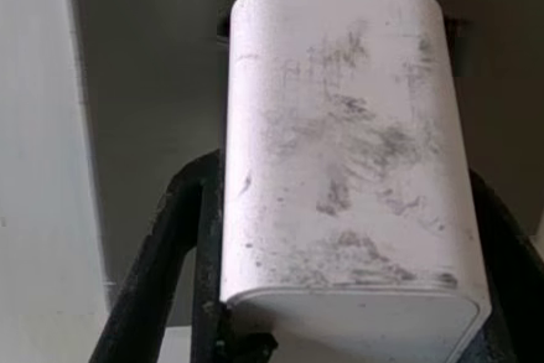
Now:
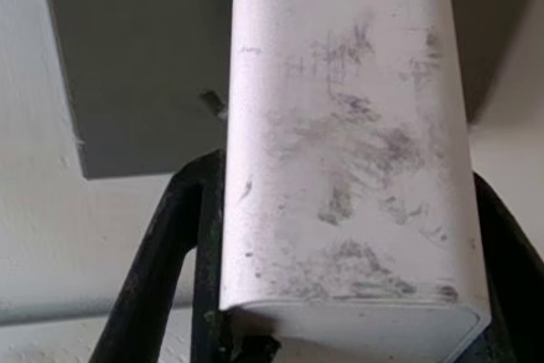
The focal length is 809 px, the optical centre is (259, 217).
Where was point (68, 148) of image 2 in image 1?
[97, 294]
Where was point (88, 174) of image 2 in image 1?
hidden
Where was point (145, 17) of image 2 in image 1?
[183, 142]
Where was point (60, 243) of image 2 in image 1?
out of view
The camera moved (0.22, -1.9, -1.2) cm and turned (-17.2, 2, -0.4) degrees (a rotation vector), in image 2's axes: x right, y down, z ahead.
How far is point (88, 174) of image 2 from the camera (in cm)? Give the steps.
Same point in image 1: hidden, so can't triangulate
Depth ≈ 17.8 cm
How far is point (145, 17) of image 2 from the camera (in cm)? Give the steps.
Same point in image 1: (183, 142)
Lens distortion: small
Without the rotation = (183, 142) rotated by (17.2, -2, 0.4) degrees = (149, -120)
Parallax in y = -120 − 17 = -137 px
Pixels from centre = -120 − 217 = -337 px
Depth = (focal length × move down − pixels from centre × move ahead) / parallax = (809 × (-1.9) − (-337) × (-1.2)) / (-137) = (-1537.1 − 404.4) / (-137) = -1941.5 / (-137) = 14.2 cm
